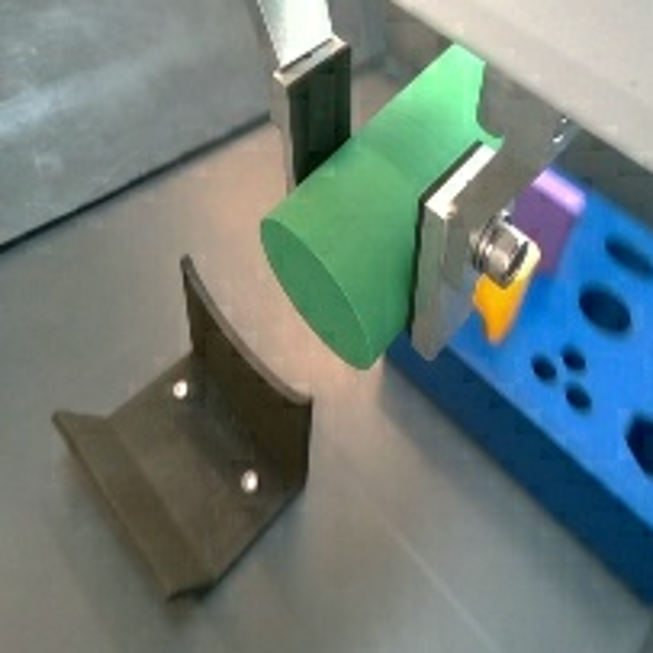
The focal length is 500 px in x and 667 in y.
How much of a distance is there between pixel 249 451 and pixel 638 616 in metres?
0.270

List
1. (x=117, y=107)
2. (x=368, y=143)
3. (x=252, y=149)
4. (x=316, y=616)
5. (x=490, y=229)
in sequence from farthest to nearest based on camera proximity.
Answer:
(x=252, y=149) > (x=117, y=107) > (x=316, y=616) > (x=368, y=143) > (x=490, y=229)

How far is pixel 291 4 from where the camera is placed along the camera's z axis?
13.0 cm

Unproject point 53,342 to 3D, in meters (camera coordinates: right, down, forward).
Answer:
(-0.206, 0.009, 0.387)

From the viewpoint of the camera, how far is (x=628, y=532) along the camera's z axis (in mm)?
301

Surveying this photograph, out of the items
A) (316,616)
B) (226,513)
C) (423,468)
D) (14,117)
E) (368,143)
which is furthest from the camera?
(14,117)

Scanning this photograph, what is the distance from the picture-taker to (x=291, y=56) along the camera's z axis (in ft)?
0.438

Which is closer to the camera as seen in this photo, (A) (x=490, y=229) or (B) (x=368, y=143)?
(A) (x=490, y=229)

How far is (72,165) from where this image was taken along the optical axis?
0.458m

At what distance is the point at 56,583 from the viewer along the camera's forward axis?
11.64 inches

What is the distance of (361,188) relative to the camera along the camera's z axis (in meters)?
0.131

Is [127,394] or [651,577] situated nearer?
[651,577]

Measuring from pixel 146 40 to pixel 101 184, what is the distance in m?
0.120

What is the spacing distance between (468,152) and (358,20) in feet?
1.958

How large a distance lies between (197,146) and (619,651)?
1.587ft

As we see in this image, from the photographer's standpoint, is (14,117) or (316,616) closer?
(316,616)

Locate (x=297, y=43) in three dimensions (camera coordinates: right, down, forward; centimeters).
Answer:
(-0.7, -5.5, 13.3)

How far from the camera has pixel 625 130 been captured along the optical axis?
0.066m

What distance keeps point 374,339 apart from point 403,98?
59 millimetres

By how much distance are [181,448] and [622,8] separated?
323 millimetres

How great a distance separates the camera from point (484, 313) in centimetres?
36.2

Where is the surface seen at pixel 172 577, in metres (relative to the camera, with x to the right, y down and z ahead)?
(-0.083, 0.102, 0.270)

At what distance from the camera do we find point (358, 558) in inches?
12.50
